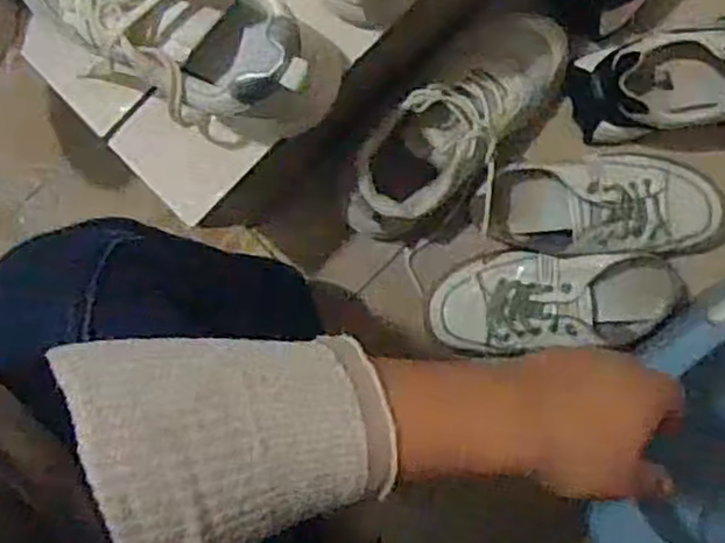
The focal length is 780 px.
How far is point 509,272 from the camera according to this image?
28.95 inches

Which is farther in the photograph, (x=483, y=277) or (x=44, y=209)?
(x=44, y=209)

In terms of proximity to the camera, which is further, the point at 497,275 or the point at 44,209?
the point at 44,209

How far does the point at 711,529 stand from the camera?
78.9 cm

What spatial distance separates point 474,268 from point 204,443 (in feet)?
1.600

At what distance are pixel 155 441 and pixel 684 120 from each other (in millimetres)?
564

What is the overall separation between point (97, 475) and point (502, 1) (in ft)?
2.006

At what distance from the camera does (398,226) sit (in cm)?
73.9

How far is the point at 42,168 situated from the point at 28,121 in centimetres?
5.3

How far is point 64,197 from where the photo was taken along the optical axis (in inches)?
32.51

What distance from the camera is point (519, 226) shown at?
0.730 meters

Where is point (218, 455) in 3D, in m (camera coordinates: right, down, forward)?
(-0.050, 0.063, 0.286)

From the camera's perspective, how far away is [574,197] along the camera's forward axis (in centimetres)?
70.7

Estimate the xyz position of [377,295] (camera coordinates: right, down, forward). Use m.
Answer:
(0.015, 0.021, 0.778)

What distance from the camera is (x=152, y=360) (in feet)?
0.970

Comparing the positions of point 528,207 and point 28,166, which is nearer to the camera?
point 528,207

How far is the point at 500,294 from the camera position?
2.414ft

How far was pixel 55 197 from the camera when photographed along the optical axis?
0.824 metres

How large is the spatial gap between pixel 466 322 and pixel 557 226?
0.404 ft

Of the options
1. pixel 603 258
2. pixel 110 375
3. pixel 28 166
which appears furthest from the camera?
pixel 28 166

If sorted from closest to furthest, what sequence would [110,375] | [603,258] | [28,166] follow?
[110,375]
[603,258]
[28,166]

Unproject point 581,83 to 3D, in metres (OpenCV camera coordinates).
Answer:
(0.209, -0.180, 0.721)

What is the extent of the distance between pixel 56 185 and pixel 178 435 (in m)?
0.614
